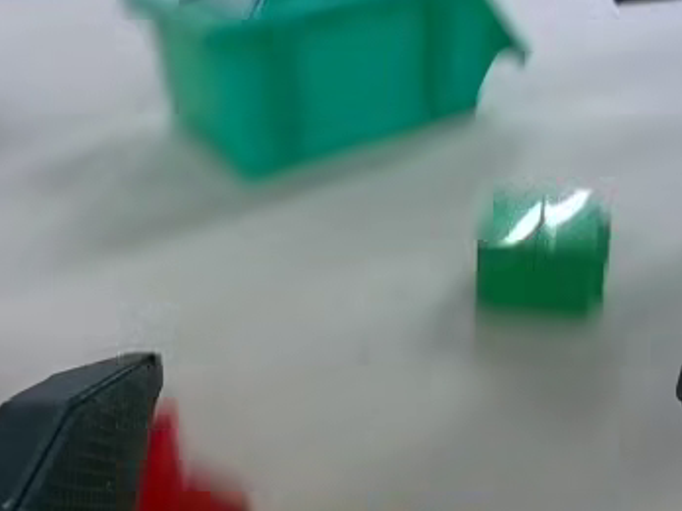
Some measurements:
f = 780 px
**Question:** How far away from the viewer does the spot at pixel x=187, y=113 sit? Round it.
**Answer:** 43 centimetres.

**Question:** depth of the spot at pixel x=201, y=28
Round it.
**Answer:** 34 centimetres.

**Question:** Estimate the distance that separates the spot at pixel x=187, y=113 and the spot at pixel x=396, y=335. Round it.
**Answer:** 22 centimetres.

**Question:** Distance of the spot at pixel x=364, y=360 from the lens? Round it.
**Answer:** 24 centimetres.

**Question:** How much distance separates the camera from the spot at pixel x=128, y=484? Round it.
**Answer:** 9 centimetres.

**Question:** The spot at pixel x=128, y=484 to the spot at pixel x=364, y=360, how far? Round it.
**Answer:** 16 centimetres.

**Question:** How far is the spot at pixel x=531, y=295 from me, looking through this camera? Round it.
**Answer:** 26 centimetres.

